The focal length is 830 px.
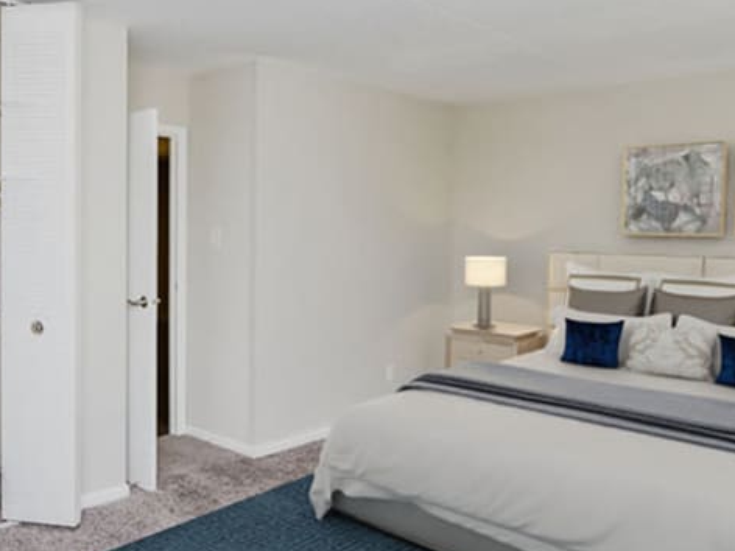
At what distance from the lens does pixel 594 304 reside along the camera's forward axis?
5.09 m

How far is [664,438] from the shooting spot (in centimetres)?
325

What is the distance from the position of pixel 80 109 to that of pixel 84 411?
4.84 ft

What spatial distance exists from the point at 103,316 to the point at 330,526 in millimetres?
1570

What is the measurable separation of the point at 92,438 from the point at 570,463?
2437mm

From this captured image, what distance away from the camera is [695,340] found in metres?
4.41

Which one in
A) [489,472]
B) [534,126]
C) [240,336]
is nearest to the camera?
[489,472]

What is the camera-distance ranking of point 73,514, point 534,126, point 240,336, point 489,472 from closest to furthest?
point 489,472 < point 73,514 < point 240,336 < point 534,126

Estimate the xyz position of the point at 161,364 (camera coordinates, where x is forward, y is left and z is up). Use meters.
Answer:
(5.81, 1.46, -0.64)

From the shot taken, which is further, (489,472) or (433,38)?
(433,38)

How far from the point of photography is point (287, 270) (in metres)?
5.23

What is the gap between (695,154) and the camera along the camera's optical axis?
17.3 ft

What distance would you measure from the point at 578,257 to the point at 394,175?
1.42m

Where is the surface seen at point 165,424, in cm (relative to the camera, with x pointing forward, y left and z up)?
(565, 140, -104)

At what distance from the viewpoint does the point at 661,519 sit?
271 centimetres

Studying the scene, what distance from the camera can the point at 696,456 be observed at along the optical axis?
3011 millimetres

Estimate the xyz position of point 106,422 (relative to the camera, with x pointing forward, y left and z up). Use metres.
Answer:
(4.21, 1.35, -0.76)

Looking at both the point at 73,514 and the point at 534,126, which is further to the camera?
the point at 534,126

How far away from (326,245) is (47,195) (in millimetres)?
2106

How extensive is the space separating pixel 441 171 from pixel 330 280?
5.00 feet

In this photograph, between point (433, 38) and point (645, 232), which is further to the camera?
point (645, 232)

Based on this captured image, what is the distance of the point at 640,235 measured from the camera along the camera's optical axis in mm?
5533

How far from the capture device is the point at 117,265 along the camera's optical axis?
423 cm
